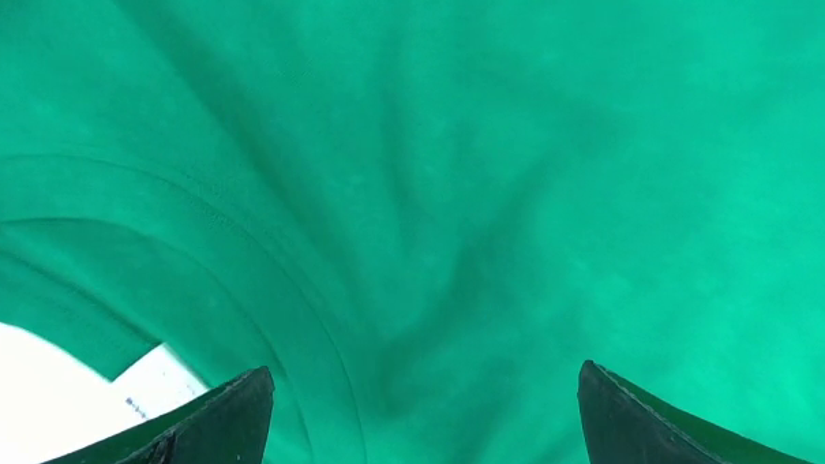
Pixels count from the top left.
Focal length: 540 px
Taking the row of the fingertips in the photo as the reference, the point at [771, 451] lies below it.
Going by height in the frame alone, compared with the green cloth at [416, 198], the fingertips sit lower.
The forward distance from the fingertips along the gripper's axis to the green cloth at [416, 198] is 4.6 cm.
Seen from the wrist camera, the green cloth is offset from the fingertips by 0.2 cm to the left.
